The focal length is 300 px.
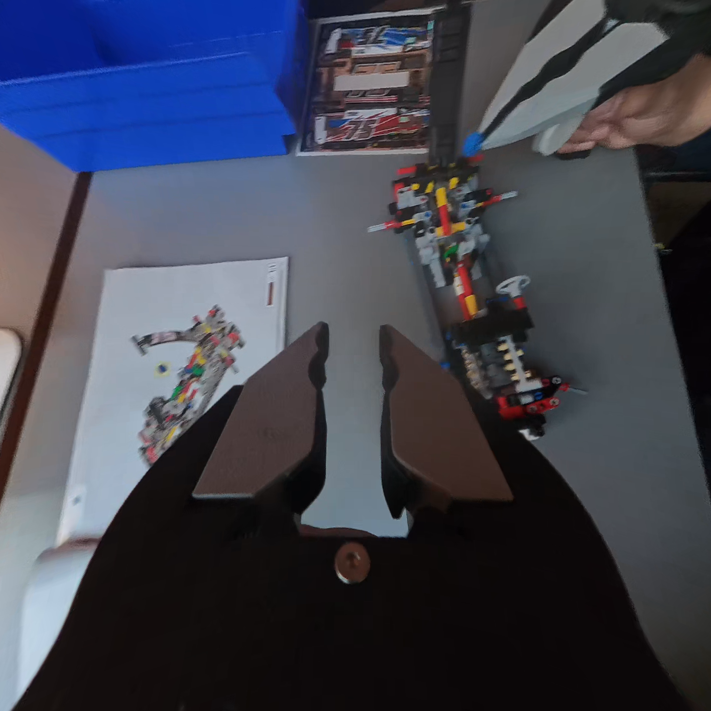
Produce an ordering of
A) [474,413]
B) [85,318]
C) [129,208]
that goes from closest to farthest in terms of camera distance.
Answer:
1. [474,413]
2. [85,318]
3. [129,208]

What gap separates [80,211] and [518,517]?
1.616 feet

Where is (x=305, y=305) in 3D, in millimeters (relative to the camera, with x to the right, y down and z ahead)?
(-47, -47, 284)

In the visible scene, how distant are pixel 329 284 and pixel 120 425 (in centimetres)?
23.2

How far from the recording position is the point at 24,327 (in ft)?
1.04

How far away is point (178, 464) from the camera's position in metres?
0.07

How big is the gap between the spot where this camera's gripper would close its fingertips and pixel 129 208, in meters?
0.35

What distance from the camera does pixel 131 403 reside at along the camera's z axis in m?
0.28

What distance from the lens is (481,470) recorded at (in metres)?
0.07

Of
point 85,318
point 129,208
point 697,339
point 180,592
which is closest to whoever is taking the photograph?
point 180,592

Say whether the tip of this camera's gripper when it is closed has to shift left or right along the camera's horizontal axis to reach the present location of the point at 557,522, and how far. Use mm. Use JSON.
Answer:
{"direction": "right", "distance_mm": 40}

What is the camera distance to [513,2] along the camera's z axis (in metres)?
0.34

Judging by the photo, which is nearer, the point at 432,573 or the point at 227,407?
the point at 432,573

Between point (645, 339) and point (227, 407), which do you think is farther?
point (645, 339)

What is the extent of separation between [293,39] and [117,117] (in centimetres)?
18.6

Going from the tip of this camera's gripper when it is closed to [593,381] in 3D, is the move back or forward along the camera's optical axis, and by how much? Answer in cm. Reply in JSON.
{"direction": "forward", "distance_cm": 8.7}

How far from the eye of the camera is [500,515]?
61 millimetres

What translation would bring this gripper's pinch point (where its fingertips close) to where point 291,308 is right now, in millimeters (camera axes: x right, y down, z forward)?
(-61, -30, 133)

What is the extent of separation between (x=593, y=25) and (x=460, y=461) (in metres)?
0.28

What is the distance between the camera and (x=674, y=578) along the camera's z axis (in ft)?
0.67

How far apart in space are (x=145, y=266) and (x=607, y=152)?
0.47m

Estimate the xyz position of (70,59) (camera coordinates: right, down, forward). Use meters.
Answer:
(-0.337, -0.350, 0.353)

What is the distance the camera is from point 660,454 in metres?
0.22

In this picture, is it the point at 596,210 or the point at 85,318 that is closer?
the point at 596,210

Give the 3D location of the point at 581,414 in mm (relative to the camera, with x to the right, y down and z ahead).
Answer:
(178, 46, 234)

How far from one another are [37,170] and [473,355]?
0.55 m

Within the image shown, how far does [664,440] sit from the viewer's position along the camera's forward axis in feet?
0.73
